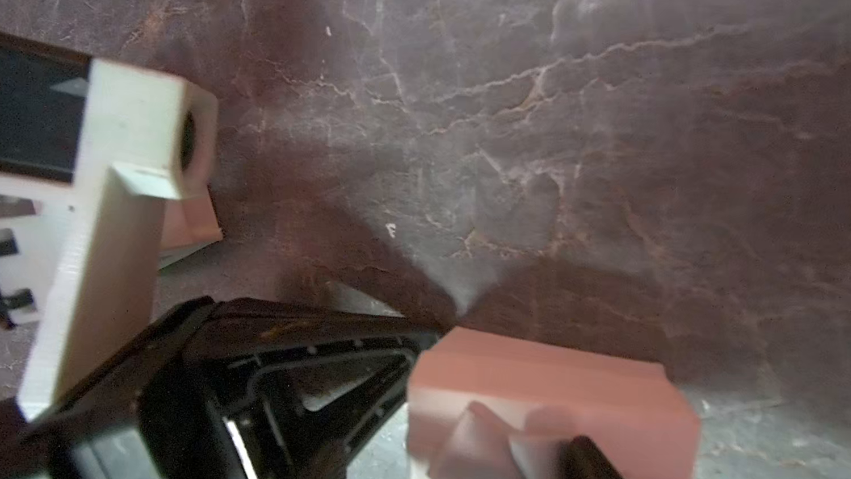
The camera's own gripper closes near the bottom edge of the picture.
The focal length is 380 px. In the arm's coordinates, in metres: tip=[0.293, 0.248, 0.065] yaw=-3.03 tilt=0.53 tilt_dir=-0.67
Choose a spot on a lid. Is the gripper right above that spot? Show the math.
Lid: pixel (195, 220)
Going straight down, the gripper lands at: (452, 464)
Gap right in the image ≈ -0.144 m
Gap up in the image ≈ 0.053 m
Image right, in the arm's axes = (cos(yaw), sin(yaw)) = (cos(-3.03), sin(-3.03)) = (-0.994, -0.111)
Image up, in the arm's axes = (-sin(yaw), cos(yaw)) = (0.111, -0.994)
Move = gap right · image right + gap up · image up = -0.144 · (-0.994, -0.111) + 0.053 · (0.111, -0.994) = (0.149, -0.037) m
Goal = tip + move = (0.293, 0.248) + (0.149, -0.037) = (0.442, 0.211) m
Distance to move = √(0.149² + (-0.037)²) = 0.154 m
Lined up (within 0.02 m)? 0.154 ≥ 0.02, so no
